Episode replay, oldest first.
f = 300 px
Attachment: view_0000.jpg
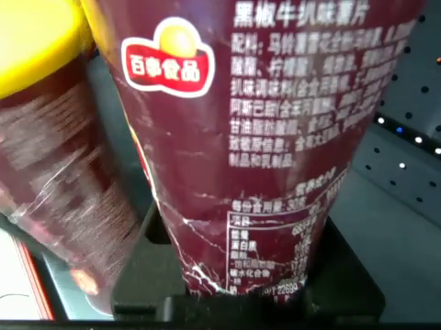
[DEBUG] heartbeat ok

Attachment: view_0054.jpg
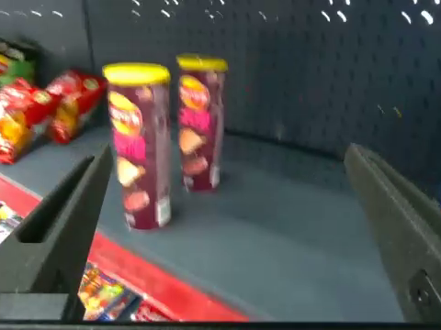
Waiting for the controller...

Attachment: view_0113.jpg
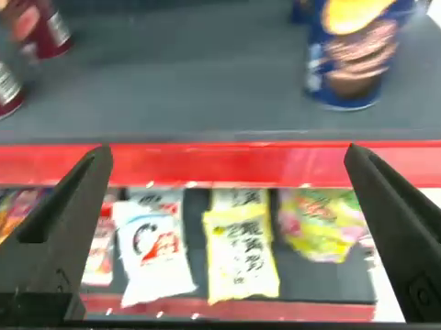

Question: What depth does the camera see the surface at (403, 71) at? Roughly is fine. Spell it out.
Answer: three hundred twenty-nine millimetres

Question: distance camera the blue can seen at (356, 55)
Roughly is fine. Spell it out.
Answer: two hundred fifty-three millimetres

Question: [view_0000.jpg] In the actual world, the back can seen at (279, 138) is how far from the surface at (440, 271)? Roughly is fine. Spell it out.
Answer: two hundred eighty-seven millimetres

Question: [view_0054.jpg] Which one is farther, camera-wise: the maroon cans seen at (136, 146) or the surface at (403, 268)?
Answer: the maroon cans seen at (136, 146)

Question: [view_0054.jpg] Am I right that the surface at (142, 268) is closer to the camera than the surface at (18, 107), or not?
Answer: yes

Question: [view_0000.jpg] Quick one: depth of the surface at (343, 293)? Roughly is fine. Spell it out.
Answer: seventy-one millimetres

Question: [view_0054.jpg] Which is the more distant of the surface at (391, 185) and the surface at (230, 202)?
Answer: the surface at (230, 202)

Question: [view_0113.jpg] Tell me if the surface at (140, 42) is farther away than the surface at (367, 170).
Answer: yes

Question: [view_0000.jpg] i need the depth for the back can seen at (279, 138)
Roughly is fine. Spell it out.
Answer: forty-four millimetres

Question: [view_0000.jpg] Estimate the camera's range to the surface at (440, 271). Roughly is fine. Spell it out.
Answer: two hundred fifty-five millimetres

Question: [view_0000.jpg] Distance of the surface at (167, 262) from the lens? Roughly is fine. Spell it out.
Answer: eighty millimetres

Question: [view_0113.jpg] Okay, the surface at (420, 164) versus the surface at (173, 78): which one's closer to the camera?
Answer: the surface at (420, 164)

